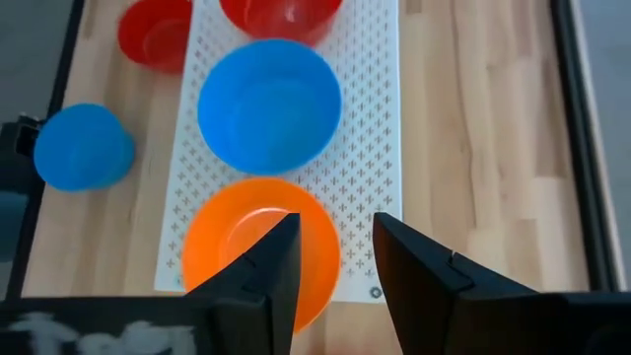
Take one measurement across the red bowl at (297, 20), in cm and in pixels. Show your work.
True size ≈ 9.5 cm
Opposite edges: (232, 22), (332, 22)
Apparent size = 332 - 232 = 100 px
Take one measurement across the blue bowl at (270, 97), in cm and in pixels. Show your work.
True size ≈ 12.0 cm
Opposite edges: (205, 139), (333, 75)
Apparent size = sqrt((333 - 205)^2 + (139 - 75)^2) = 143 px
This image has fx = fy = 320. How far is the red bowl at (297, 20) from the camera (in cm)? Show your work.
Depth = focal length * true size / apparent size = 320 * 9.5 / 100 = 30.4 cm
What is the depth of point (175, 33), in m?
0.488
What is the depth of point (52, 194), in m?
0.449
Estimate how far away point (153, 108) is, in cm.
46.9
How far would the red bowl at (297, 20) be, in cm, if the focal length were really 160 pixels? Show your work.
Depth = focal length * true size / apparent size = 160 * 9.5 / 100 = 15.2 cm
